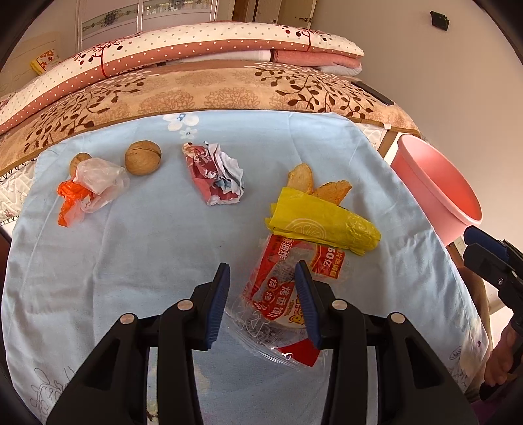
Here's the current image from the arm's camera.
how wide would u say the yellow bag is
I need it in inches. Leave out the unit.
1.2
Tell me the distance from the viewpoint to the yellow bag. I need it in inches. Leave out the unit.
5.3
